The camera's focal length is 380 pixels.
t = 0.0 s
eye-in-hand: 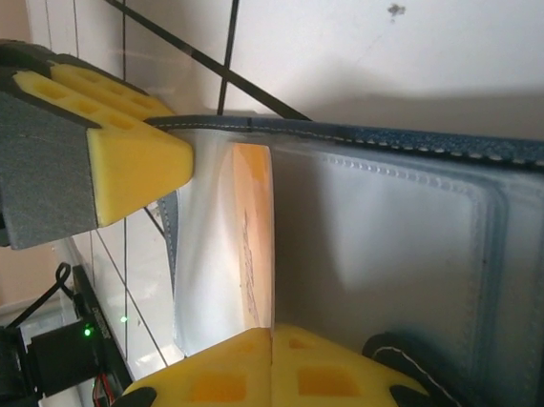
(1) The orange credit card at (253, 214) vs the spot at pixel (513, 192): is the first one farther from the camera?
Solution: Yes.
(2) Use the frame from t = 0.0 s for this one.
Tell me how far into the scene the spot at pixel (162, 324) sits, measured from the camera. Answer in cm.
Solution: Close to 23.8 centimetres.
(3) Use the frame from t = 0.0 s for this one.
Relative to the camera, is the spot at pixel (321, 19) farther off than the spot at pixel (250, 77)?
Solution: No.
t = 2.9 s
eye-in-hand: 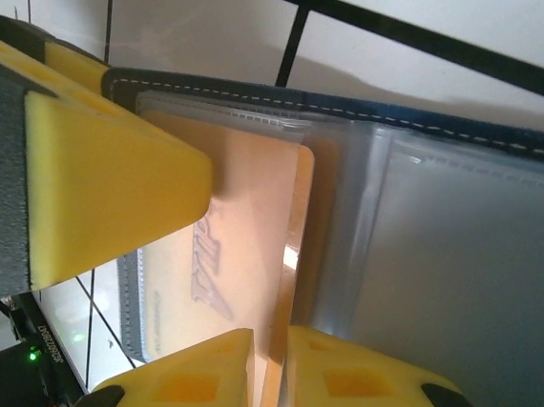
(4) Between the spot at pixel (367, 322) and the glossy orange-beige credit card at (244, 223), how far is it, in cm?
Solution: About 3.9 centimetres apart.
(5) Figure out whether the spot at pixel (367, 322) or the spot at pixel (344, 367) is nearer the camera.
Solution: The spot at pixel (344, 367) is nearer the lens.
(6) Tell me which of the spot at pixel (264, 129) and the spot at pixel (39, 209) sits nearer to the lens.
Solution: The nearer one is the spot at pixel (39, 209).
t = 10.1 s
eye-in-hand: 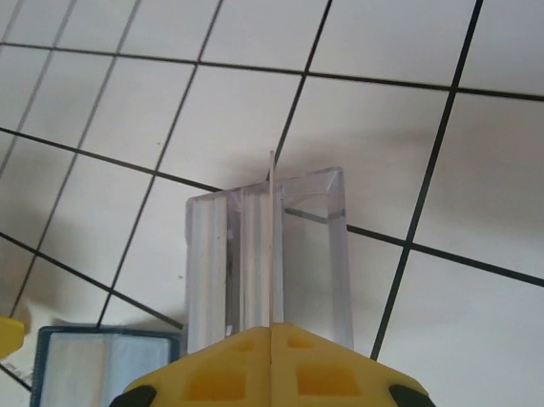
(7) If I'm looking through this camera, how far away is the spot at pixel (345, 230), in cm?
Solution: Estimated at 23.6 centimetres.
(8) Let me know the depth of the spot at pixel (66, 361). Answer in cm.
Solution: The spot at pixel (66, 361) sits about 28.6 centimetres away.
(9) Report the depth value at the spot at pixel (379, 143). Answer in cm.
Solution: Depth: 24.1 centimetres.
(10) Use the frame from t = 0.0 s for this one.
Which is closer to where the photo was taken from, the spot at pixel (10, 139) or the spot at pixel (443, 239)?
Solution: It looks like the spot at pixel (443, 239) is nearer.
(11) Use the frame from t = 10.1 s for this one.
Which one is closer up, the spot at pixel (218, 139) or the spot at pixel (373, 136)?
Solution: The spot at pixel (373, 136) is the nearer one.
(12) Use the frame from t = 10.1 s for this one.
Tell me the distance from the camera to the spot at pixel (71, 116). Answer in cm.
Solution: The depth is 36.1 centimetres.
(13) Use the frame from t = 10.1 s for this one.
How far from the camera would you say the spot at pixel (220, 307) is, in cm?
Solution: 18.4 centimetres, roughly.
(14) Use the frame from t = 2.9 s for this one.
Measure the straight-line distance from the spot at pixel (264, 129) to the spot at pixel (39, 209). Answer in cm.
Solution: Around 5.2 centimetres.
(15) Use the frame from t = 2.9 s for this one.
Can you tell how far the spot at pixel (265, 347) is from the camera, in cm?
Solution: Estimated at 10.0 centimetres.
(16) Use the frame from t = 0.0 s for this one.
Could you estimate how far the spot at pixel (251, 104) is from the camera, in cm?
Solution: It's 11.9 centimetres away.
